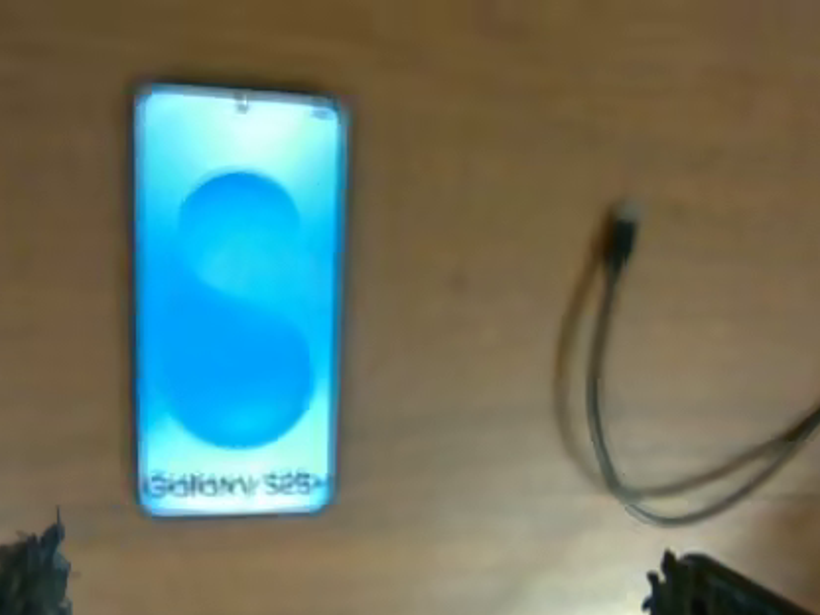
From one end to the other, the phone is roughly 162 mm.
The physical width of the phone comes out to 76 mm.
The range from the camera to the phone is 234 mm.
